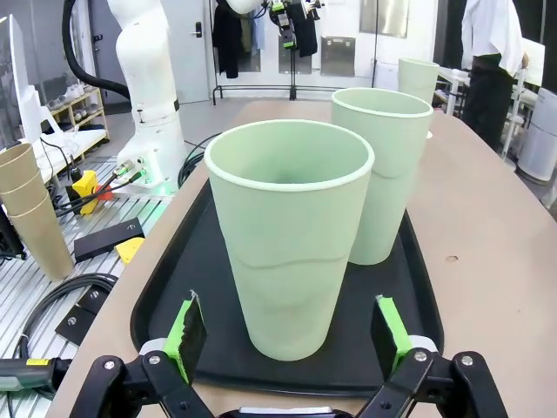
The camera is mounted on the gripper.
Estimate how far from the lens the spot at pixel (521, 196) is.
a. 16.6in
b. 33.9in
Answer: a. 16.6in
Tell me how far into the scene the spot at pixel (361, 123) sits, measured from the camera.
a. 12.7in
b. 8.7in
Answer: b. 8.7in
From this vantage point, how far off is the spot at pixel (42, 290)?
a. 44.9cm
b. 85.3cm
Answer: a. 44.9cm
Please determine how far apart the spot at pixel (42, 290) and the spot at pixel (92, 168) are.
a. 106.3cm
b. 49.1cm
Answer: b. 49.1cm
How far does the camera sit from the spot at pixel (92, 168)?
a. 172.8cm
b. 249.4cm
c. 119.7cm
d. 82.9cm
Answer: d. 82.9cm
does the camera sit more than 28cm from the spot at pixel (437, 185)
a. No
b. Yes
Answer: b. Yes
